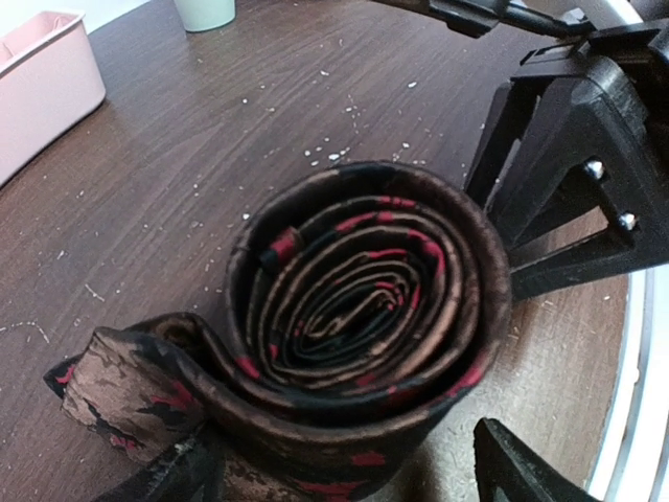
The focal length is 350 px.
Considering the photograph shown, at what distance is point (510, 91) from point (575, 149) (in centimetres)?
5.5

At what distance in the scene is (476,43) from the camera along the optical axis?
295 mm

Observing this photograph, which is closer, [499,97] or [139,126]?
[499,97]

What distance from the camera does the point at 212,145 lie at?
0.20 m

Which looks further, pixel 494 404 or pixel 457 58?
pixel 457 58

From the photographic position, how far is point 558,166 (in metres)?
0.08

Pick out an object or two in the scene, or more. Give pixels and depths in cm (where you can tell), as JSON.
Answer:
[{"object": "tie", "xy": [366, 324]}, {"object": "table", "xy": [209, 136], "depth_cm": 20.7}]

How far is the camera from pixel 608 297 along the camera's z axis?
0.488 ft

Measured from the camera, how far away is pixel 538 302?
148 mm

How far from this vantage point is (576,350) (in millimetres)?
135

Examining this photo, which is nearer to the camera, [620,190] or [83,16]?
[620,190]

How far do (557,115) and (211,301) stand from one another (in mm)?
146

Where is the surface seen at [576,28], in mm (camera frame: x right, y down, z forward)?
(74, -74, 79)

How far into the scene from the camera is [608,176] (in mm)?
74

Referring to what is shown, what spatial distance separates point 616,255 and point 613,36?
65mm

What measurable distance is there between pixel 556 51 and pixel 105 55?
1.491 feet

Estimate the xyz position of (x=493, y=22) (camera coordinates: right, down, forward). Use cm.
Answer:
(4.3, -6.9, 7.9)

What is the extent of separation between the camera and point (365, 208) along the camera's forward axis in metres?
0.10
